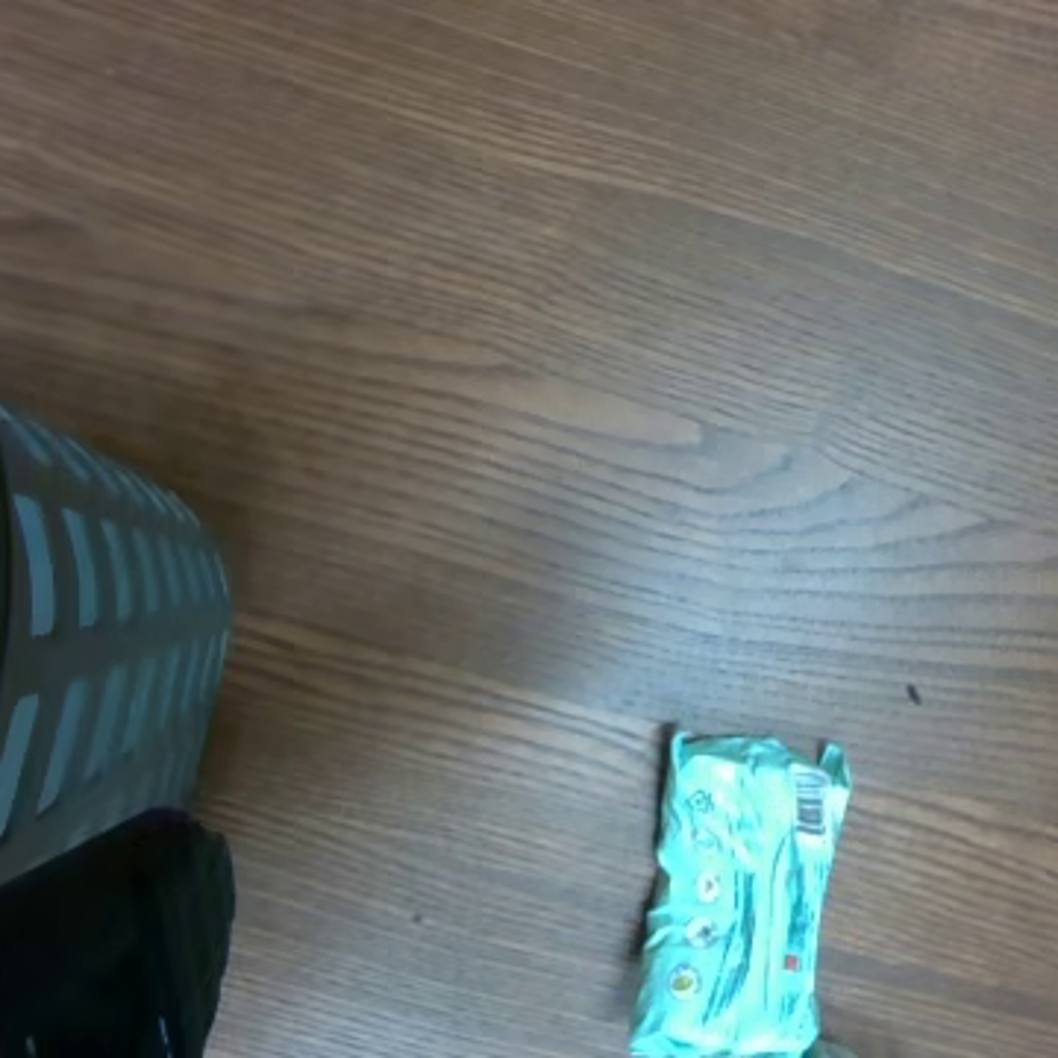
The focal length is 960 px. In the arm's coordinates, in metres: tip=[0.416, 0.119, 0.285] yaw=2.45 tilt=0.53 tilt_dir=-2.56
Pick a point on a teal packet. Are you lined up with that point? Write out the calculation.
Teal packet: at (750, 803)
Spot straight below the gripper: (548, 650)
Error right in the image ≈ 0.078 m
Error up in the image ≈ -0.058 m
Image right, in the arm's axes = (cos(yaw), sin(yaw)) = (cos(2.45), sin(2.45)) = (-0.770, 0.638)
Image up, in the arm's axes = (-sin(yaw), cos(yaw)) = (-0.638, -0.770)
Move = error right * image right + error up * image up = 0.078 * (-0.770, 0.638) + (-0.058) * (-0.638, -0.770) = (-0.023, 0.094) m
Target = tip + move = (0.416, 0.119) + (-0.023, 0.094) = (0.393, 0.213) m
Distance to move = sqrt((-0.023)^2 + 0.094^2) = 0.097 m
Lined up (within 0.02 m)? 0.097 >= 0.02, so no
